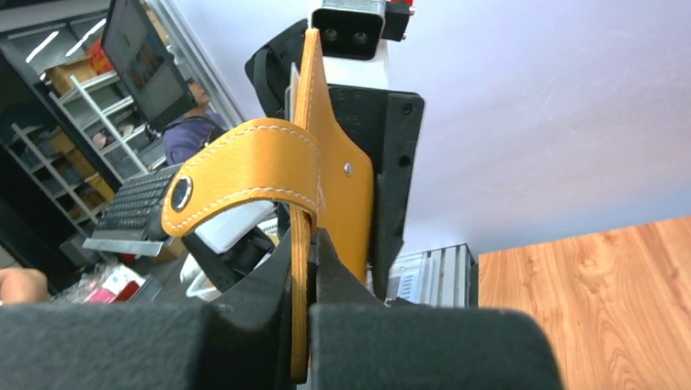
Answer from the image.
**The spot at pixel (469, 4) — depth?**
561 millimeters from the camera.

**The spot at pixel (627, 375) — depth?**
469 millimeters from the camera.

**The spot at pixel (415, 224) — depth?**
797 millimeters from the camera.

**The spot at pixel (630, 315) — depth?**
524 millimeters from the camera.

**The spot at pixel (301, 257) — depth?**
104 millimeters from the camera.

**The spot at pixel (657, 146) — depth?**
602 millimeters from the camera.

